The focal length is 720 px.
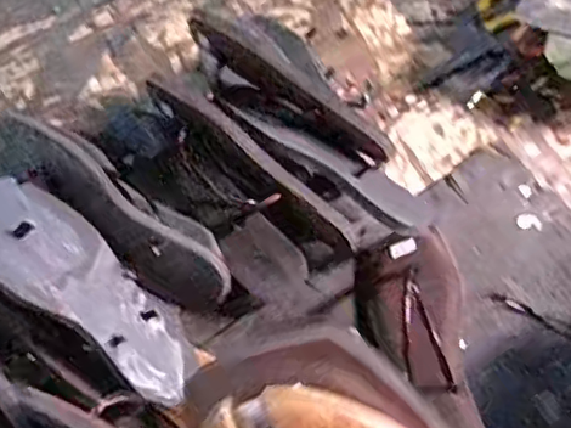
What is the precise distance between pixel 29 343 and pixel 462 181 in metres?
0.438

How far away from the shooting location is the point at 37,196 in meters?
0.584

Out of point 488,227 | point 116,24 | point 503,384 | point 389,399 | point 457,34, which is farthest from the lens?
point 116,24

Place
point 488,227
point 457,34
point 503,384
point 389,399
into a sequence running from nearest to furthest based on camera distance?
point 389,399 → point 503,384 → point 488,227 → point 457,34

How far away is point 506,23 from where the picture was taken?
83.0 centimetres

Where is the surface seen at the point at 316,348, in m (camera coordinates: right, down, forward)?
(0.010, 0.046, 0.244)

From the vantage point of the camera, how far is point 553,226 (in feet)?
2.302

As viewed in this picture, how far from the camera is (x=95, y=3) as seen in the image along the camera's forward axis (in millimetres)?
973

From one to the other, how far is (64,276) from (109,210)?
0.064 metres

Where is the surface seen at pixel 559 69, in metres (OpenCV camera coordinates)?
(0.300, -0.158, 0.792)

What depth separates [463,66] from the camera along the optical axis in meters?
0.827

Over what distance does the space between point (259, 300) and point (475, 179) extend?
0.824ft

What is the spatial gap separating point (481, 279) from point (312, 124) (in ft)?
0.704

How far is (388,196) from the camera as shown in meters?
0.661

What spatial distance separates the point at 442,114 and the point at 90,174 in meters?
0.402

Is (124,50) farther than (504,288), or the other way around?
(124,50)

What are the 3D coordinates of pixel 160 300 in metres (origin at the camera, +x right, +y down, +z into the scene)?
(-0.106, 0.074, 0.612)

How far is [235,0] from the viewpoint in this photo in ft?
3.077

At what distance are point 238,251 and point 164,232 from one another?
9.6cm

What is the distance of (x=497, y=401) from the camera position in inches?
24.22

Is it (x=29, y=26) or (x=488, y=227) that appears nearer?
(x=488, y=227)

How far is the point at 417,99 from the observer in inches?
31.98

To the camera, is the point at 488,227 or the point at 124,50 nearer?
the point at 488,227
